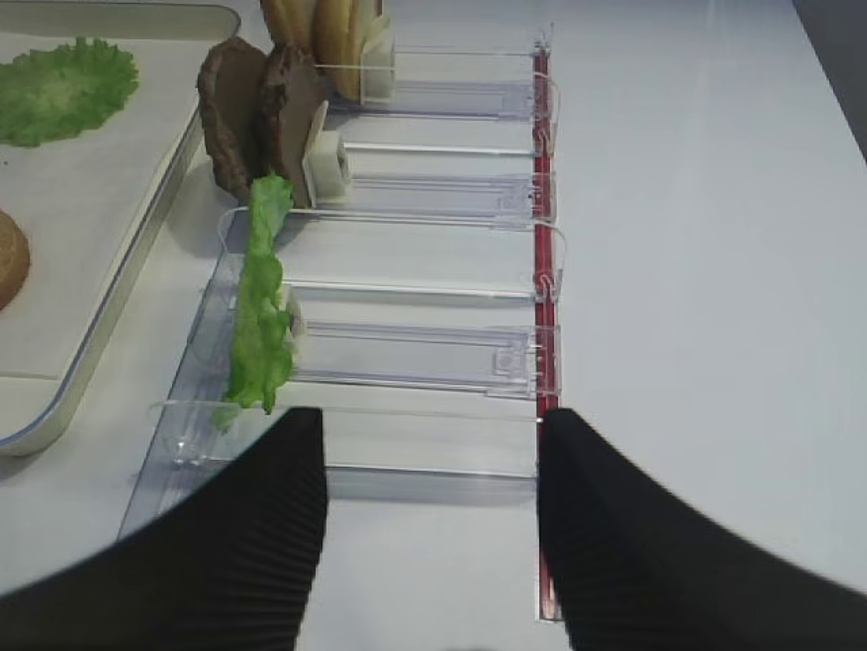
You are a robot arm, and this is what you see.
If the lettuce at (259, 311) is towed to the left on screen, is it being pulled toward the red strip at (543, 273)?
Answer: No
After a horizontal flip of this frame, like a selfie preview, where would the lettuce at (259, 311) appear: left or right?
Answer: Right
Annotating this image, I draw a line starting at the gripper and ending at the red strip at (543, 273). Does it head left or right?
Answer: Right
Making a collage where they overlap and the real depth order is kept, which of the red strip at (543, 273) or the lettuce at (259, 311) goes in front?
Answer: The lettuce
